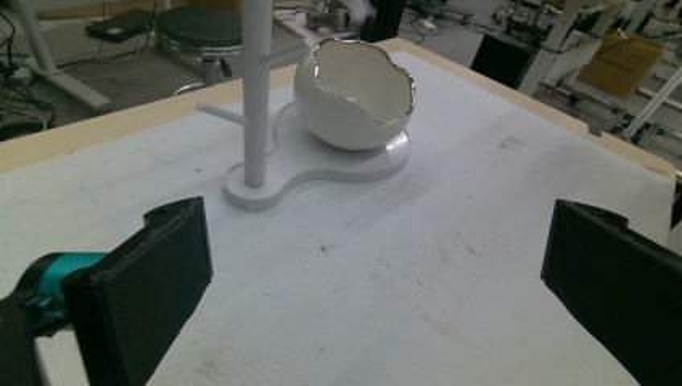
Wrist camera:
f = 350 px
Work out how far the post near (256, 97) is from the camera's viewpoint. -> 27.1 cm
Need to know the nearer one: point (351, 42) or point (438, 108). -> point (351, 42)
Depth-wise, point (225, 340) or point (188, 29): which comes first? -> point (225, 340)
